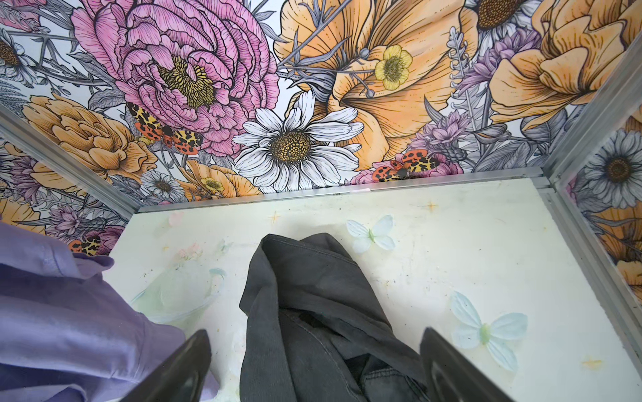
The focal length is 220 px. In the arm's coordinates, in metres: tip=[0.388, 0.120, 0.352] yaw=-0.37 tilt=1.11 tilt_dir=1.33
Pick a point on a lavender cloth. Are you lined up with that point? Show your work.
Lavender cloth: at (61, 360)
Spot straight below the gripper: (362, 373)
Offset right in the picture: about -0.276 m
Offset up in the picture: about 0.008 m
Picture right, in the arm's axes = (cos(yaw), sin(yaw)) = (cos(-0.37), sin(-0.37)) = (0.932, -0.362)
Picture up, in the arm's axes = (-sin(yaw), cos(yaw)) = (0.362, 0.932)
Move = offset right * picture right + offset up * picture up = -0.276 * (0.932, -0.362) + 0.008 * (0.362, 0.932) = (-0.254, 0.107) m
Goal = tip + move = (0.388, 0.120) + (-0.254, 0.107) = (0.134, 0.227) m
Length of the move = sqrt((-0.254)^2 + 0.107^2) = 0.276 m
Lined up (within 0.02 m)? 0.276 >= 0.02, so no
